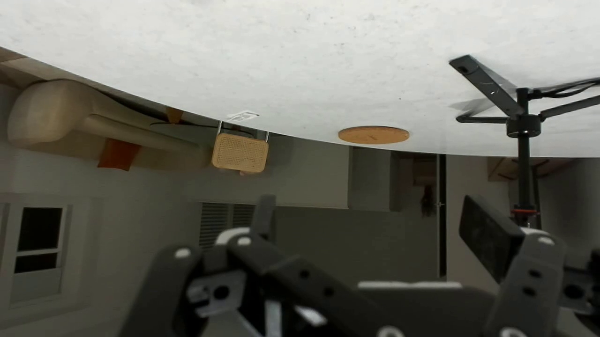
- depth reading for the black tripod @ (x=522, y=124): 54 centimeters
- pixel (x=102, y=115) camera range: 378 centimeters
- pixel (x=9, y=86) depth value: 342 centimeters
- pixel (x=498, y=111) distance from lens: 68 centimeters
